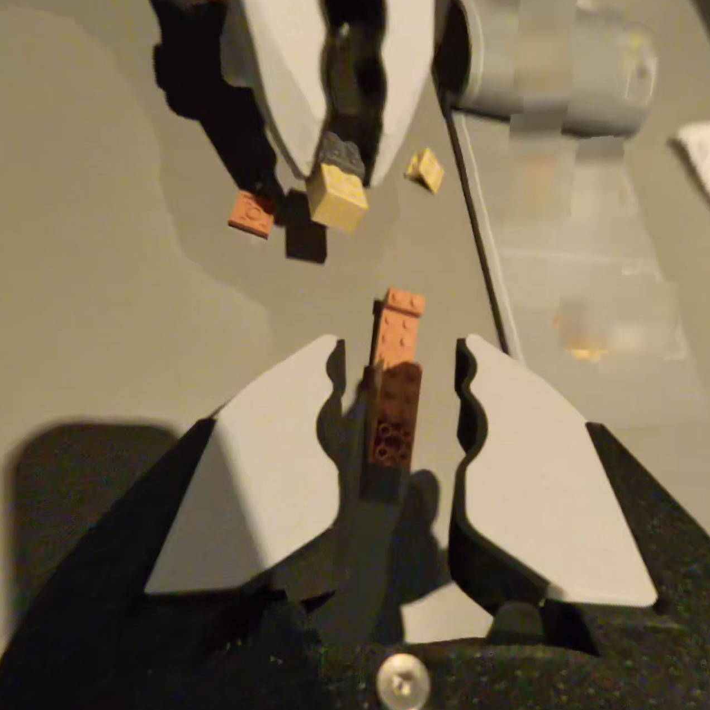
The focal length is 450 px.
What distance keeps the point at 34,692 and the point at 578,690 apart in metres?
0.061

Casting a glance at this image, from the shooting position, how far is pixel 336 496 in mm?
76

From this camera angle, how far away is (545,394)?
0.320 ft

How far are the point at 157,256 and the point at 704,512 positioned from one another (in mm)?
277

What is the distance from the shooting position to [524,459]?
81 mm

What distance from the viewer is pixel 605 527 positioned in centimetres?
6.7

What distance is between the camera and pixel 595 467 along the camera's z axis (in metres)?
0.078

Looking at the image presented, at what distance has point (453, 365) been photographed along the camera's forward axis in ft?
0.651

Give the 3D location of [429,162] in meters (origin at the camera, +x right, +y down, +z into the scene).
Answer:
(0.040, -0.096, 0.229)

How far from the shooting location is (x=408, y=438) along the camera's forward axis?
0.533ft

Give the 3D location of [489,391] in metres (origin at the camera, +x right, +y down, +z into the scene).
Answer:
(0.031, 0.009, 0.099)

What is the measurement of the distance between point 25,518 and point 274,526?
10.9 centimetres

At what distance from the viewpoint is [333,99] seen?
8.70 inches

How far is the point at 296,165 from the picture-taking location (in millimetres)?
162

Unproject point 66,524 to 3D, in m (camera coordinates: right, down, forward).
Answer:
(-0.084, 0.051, 0.143)
